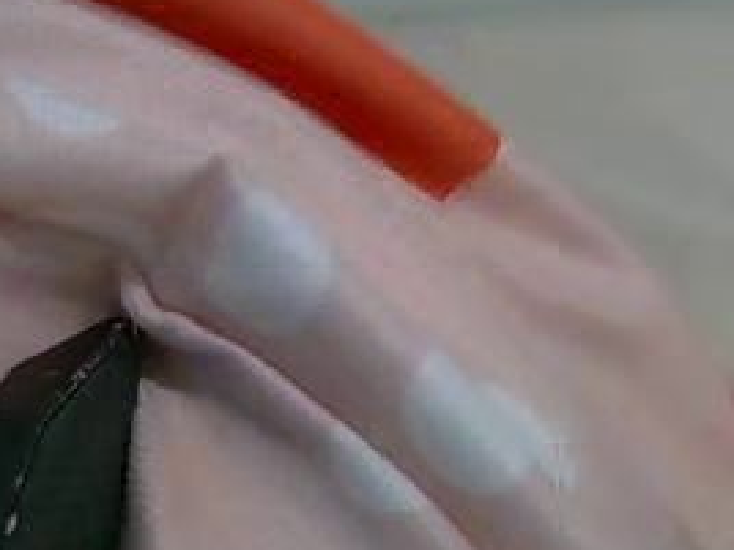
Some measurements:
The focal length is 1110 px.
<question>Need depth of the pillow cloth at <387, 472> from the camera. Answer in cm.</question>
<answer>Approx. 10 centimetres</answer>
<question>Give the depth of point <343, 80> relative to the camera. Answer in cm.</question>
<answer>Approx. 13 centimetres</answer>
<question>From the camera, how far is point <83, 67>, in cm?</question>
<answer>Approx. 11 centimetres</answer>
